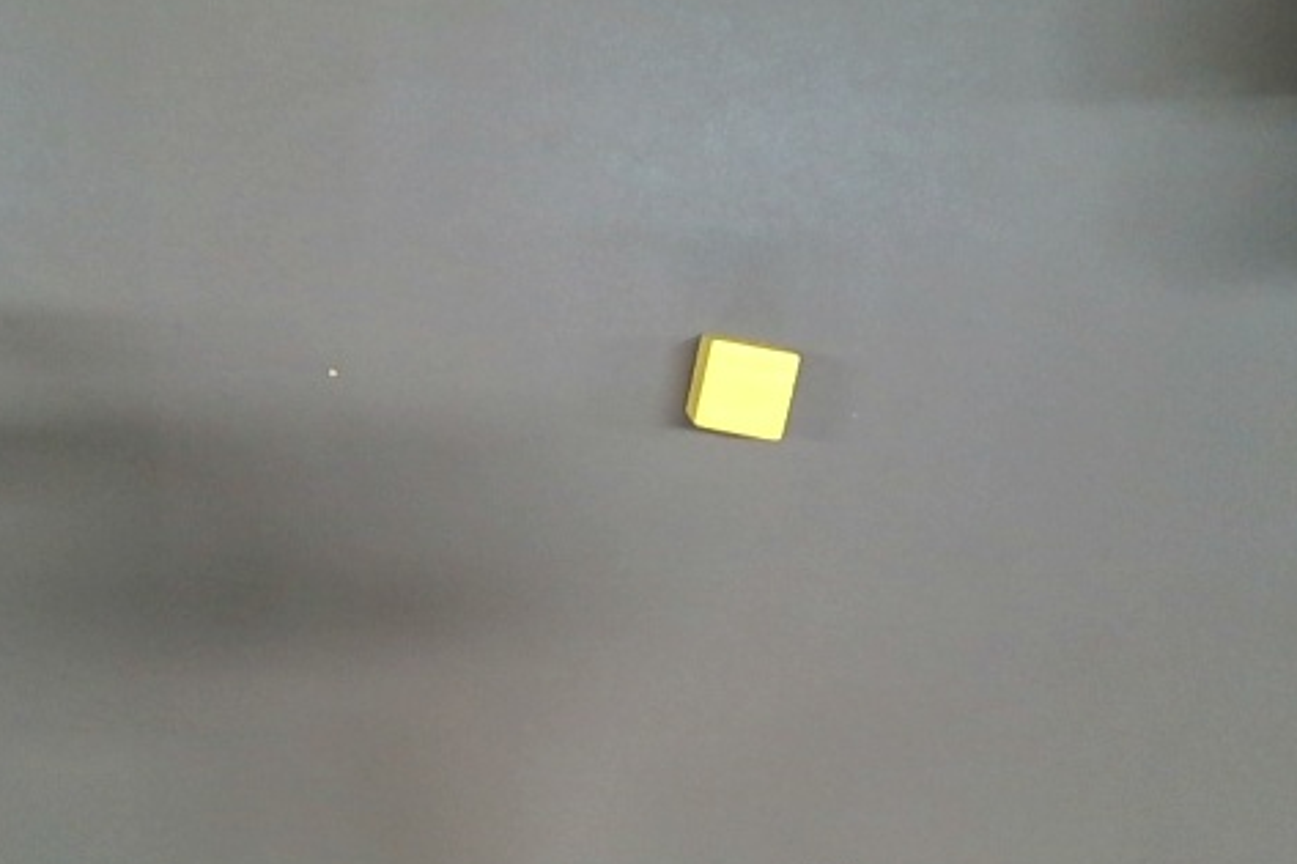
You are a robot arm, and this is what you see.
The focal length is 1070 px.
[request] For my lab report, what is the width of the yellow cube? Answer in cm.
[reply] Around 5.6 cm
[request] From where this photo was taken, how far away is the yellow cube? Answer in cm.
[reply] Around 58.3 cm
